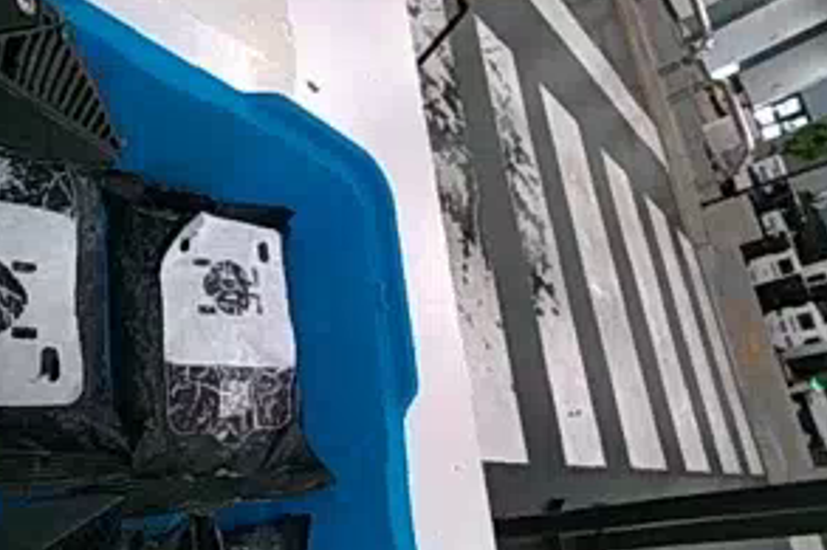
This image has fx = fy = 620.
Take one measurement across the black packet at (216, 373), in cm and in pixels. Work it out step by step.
Physical span ≈ 12.9 cm
Edge pixels: (194, 196), (232, 501)
Span in pixels = √((232 - 194)² + (501 - 196)²) = 307 px
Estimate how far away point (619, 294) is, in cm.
354.5
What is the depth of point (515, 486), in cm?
199.8
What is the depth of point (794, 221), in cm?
640.8
